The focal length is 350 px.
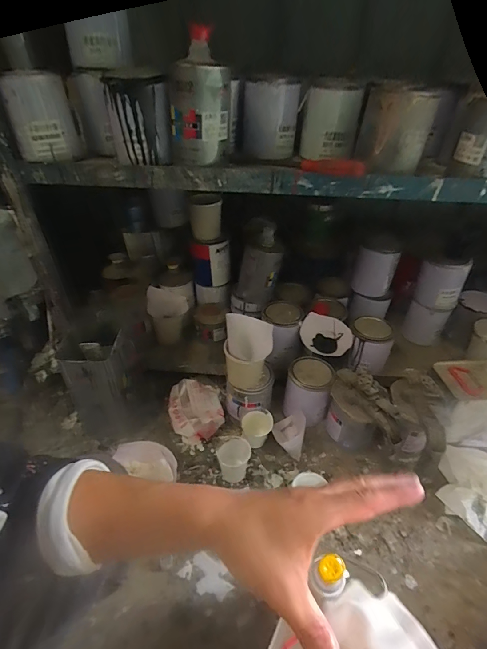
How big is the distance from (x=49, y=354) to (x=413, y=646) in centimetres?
75.0

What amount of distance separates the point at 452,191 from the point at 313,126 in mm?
297

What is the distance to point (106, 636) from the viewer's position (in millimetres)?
540

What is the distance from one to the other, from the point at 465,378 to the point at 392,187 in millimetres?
450

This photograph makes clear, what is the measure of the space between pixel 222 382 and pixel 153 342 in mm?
219

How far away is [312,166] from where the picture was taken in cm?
56.5

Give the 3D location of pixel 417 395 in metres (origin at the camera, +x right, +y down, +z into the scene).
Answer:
(0.347, 0.142, 0.699)

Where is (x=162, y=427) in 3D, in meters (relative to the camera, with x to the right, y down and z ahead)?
(-0.192, 0.244, 0.827)

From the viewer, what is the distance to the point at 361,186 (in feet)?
1.919

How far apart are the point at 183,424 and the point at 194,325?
28.9cm

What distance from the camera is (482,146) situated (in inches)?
21.63

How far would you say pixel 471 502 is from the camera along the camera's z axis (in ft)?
2.198

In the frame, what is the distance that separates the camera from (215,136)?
57.4 cm

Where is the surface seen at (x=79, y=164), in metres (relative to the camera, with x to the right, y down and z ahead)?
(-0.280, -0.273, 0.597)

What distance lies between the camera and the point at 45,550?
0.875ft

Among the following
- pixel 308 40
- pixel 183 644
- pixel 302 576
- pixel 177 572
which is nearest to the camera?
pixel 302 576

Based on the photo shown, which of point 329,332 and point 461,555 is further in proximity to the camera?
point 329,332

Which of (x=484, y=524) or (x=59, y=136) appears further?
(x=484, y=524)

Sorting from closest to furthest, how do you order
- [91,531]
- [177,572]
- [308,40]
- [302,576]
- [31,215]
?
[302,576] → [91,531] → [177,572] → [31,215] → [308,40]

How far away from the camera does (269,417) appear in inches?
29.90

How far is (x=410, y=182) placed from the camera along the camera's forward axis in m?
0.578

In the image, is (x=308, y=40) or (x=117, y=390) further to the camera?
(x=308, y=40)

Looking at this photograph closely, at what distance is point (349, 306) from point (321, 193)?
46.2cm
